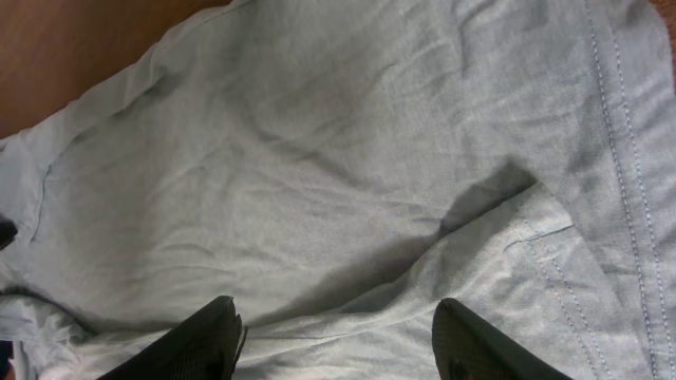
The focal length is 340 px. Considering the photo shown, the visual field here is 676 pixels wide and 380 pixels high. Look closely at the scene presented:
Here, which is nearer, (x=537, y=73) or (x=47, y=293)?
(x=537, y=73)

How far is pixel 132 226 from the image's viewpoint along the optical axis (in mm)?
293

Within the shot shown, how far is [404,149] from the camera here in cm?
17.8

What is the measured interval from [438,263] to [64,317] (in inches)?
16.93

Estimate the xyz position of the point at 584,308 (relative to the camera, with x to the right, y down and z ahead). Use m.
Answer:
(0.117, 0.056, 0.159)

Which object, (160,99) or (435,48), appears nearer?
(435,48)

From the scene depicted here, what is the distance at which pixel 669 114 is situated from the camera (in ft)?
0.430

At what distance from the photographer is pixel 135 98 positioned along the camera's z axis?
0.255 metres

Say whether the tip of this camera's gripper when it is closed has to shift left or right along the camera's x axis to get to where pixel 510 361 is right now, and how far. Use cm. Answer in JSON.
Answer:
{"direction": "right", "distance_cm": 3.1}

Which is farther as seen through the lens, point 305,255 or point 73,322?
point 73,322

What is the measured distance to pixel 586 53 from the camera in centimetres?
13.7

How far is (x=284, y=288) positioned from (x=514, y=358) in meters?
0.190

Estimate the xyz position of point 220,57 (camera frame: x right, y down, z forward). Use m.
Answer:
(-0.072, -0.083, 0.214)

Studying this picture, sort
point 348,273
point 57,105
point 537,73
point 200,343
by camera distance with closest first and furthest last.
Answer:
point 200,343
point 537,73
point 348,273
point 57,105

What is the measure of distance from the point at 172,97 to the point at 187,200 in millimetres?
74

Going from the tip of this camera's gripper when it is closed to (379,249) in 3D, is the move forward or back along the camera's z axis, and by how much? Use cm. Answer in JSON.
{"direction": "forward", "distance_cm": 10.2}

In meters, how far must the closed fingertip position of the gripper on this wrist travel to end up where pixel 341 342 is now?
0.145

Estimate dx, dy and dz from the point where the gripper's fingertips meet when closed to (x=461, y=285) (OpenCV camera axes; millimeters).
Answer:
(64, 14, 78)

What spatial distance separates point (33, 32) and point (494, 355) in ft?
1.319

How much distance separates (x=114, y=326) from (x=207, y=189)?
0.713ft

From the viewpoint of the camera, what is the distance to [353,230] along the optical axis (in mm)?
202

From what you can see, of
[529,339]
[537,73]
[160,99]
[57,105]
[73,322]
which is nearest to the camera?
[537,73]

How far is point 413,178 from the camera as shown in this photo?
179 millimetres

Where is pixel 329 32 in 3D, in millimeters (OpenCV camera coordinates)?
(-3, -83, 181)

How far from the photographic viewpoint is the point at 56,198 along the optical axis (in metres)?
0.337

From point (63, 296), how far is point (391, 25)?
0.438 metres

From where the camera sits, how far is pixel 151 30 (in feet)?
0.766
